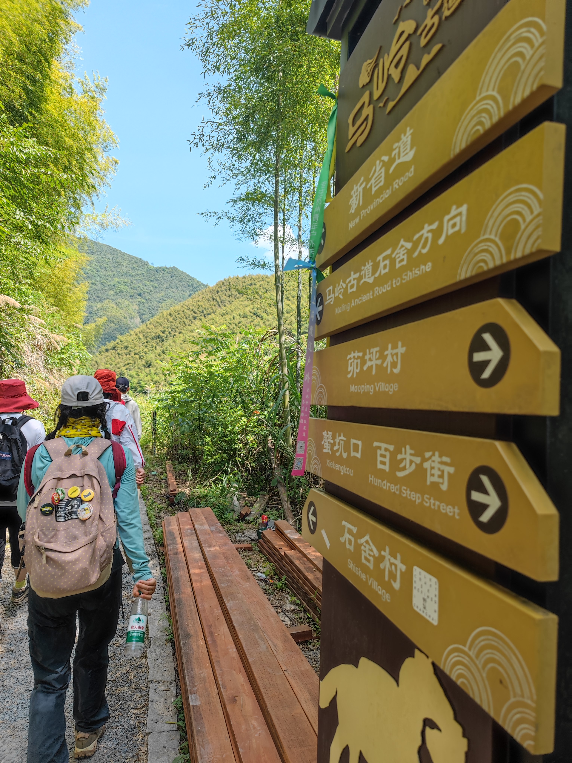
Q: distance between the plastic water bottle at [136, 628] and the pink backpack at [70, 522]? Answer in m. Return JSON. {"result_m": 0.402}
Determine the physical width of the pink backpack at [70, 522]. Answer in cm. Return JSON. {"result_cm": 26.8}
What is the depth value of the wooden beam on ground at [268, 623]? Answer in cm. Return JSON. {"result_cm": 211.3}
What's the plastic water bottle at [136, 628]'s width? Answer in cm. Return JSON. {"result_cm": 6.1}
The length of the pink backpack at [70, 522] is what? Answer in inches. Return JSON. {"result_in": 17.8}
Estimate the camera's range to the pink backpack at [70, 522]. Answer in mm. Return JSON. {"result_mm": 1620}
